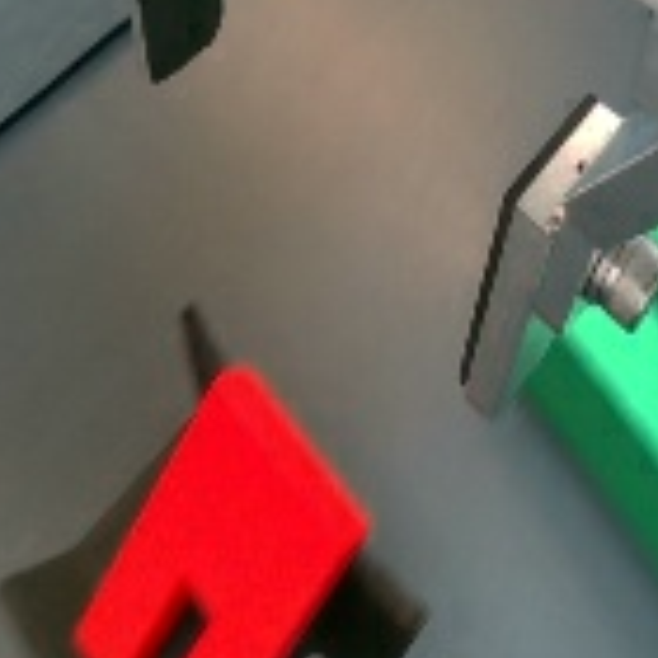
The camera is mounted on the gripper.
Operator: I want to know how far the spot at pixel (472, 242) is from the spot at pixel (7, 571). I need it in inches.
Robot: about 9.7 inches
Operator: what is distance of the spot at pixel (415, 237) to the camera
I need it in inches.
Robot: about 14.7 inches
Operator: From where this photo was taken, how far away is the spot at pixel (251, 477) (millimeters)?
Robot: about 245 millimeters
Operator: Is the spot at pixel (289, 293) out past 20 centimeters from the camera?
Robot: yes
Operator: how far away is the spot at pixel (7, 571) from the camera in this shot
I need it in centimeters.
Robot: about 30.7 centimeters
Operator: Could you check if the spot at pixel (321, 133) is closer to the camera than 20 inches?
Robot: yes
